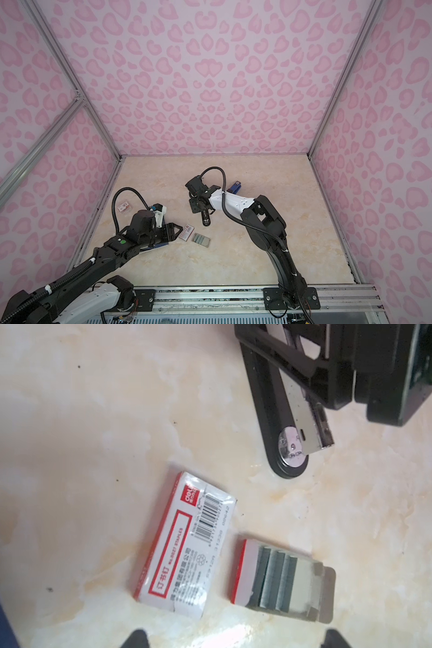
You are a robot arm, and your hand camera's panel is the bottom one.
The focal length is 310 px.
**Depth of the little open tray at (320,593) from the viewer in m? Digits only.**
0.226

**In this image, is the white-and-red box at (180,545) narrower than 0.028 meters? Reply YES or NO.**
NO.

